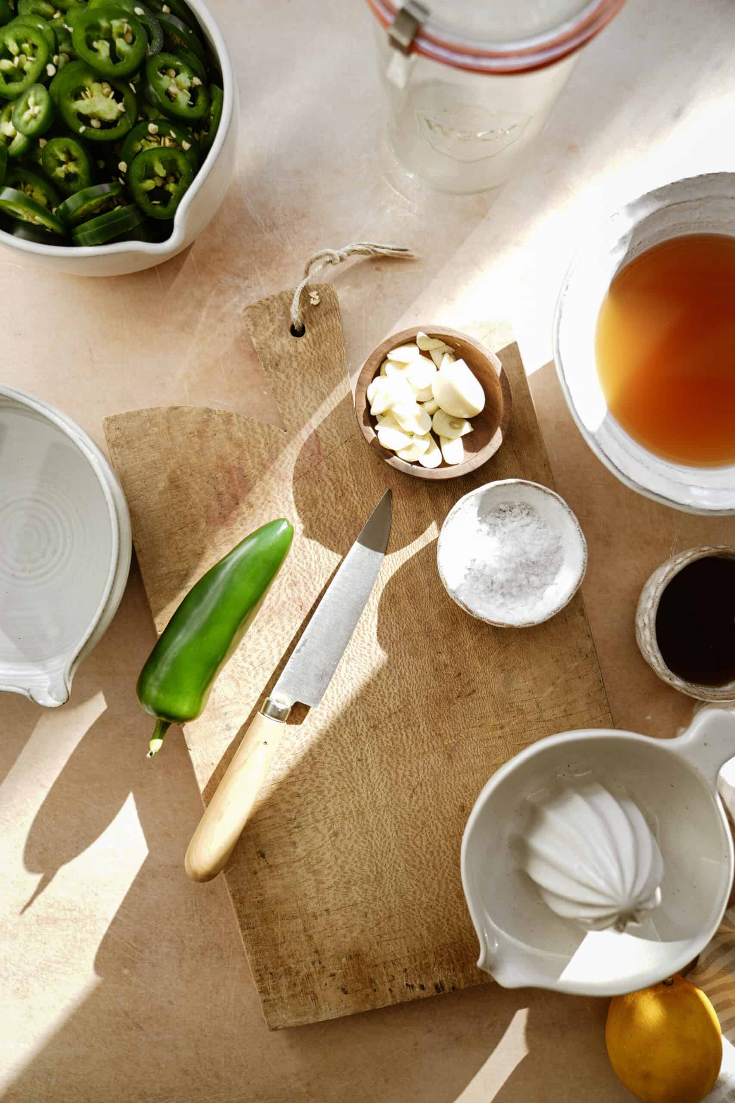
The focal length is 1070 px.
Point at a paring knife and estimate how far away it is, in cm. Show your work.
Location: (290, 692)
Edge pixels: (194, 880), (389, 493)
Size in the image = sqrt((389 - 194)**2 + (880 - 493)**2) = 433 px
True size ~ 19.6 cm
Depth = focal length * true size / size in the image = 1070 * 19.6 / 433 = 48.4 cm
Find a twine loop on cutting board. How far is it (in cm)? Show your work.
Location: (336, 260)
Edge pixels: (291, 303), (402, 245)
Size in the image = sqrt((402 - 291)**2 + (303 - 245)**2) = 125 px
True size ~ 5.8 cm
Depth = focal length * true size / size in the image = 1070 * 5.8 / 125 = 49.6 cm
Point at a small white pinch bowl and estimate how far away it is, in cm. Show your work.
Location: (551, 518)
Edge pixels: (442, 526), (586, 568)
Size in the image = sqrt((586 - 442)**2 + (568 - 526)**2) = 150 px
True size ~ 6.8 cm
Depth = focal length * true size / size in the image = 1070 * 6.8 / 150 = 48.5 cm
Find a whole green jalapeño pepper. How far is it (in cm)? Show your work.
Location: (209, 629)
Edge pixels: (150, 755), (280, 521)
Size in the image = sqrt((280 - 150)**2 + (755 - 521)**2) = 268 px
True size ~ 11.9 cm
Depth = focal length * true size / size in the image = 1070 * 11.9 / 268 = 47.5 cm
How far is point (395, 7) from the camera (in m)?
0.341
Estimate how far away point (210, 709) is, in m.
0.494
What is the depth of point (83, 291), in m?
0.511
